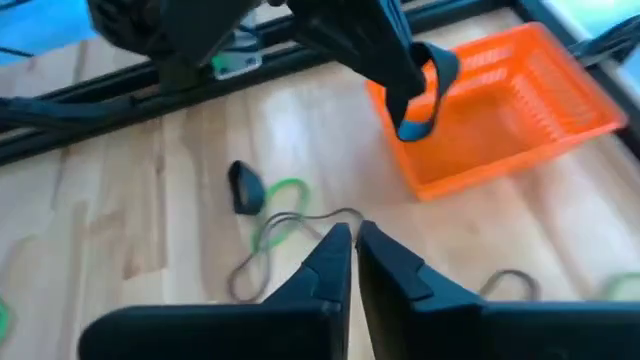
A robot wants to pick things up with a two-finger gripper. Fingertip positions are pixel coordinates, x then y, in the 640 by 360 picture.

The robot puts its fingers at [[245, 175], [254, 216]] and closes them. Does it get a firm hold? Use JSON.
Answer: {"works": false, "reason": "finger_hits_object"}

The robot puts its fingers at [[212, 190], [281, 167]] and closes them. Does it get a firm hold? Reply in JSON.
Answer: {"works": true}

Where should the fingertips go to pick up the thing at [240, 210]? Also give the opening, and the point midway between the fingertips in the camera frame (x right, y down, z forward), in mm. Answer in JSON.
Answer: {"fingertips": [[225, 197], [273, 181]], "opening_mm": 48, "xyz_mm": [-73, 9, 303]}

